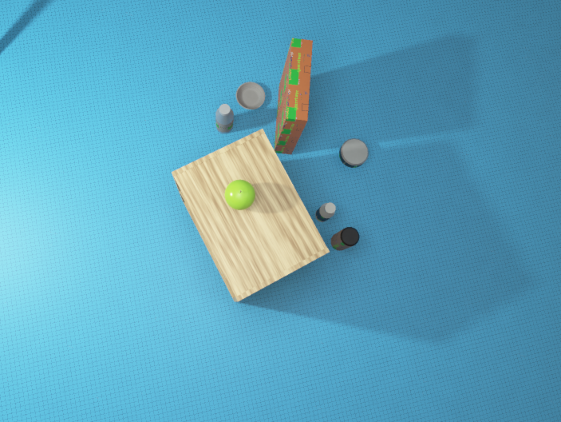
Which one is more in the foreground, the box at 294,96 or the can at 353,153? It's the box.
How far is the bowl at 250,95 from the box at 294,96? Close to 0.33m.
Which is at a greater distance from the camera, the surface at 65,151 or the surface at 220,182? The more distant is the surface at 65,151.
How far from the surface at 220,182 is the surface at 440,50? ~0.94m
